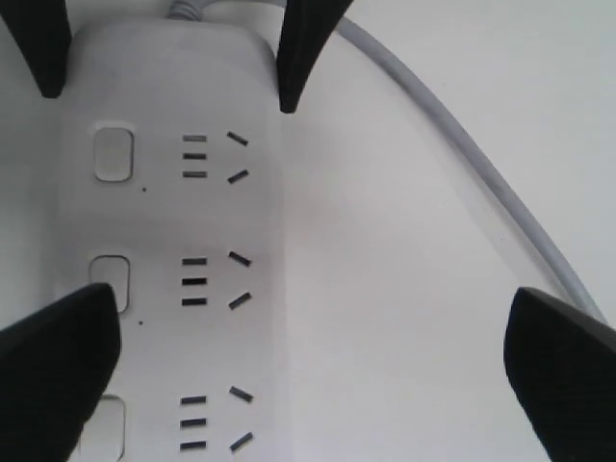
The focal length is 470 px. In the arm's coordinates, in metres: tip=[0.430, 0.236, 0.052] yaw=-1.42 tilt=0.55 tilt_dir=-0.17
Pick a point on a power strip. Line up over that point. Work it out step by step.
Power strip: at (169, 180)
Going straight down, the gripper lands at: (286, 331)
Error right in the picture ≈ -0.041 m
Error up in the picture ≈ 0.050 m
Picture right, in the arm's axes = (cos(yaw), sin(yaw)) = (cos(-1.42), sin(-1.42)) = (0.150, -0.989)
Picture up, in the arm's axes = (-sin(yaw), cos(yaw)) = (0.989, 0.150)
Move = error right × picture right + error up × picture up = -0.041 × (0.150, -0.989) + 0.050 × (0.989, 0.150) = (0.043, 0.048) m
New position = tip + move = (0.430, 0.236) + (0.043, 0.048) = (0.473, 0.284) m
Length of the move = √(0.043² + 0.048²) = 0.064 m
Lined up before the move (within 0.02 m)? 0.064 ≥ 0.02, so no
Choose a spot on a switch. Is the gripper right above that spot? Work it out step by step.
Switch: at (114, 143)
Going straight down, the gripper lands at: (286, 331)
Error right in the picture ≈ -0.060 m
Error up in the picture ≈ 0.061 m
Picture right, in the arm's axes = (cos(yaw), sin(yaw)) = (cos(-1.42), sin(-1.42)) = (0.150, -0.989)
Picture up, in the arm's axes = (-sin(yaw), cos(yaw)) = (0.989, 0.150)
Move = error right × picture right + error up × picture up = -0.060 × (0.150, -0.989) + 0.061 × (0.989, 0.150) = (0.051, 0.068) m
New position = tip + move = (0.430, 0.236) + (0.051, 0.068) = (0.481, 0.304) m
Length of the move = √(0.051² + 0.068²) = 0.085 m
Lined up (within 0.02 m)? 0.085 ≥ 0.02, so no
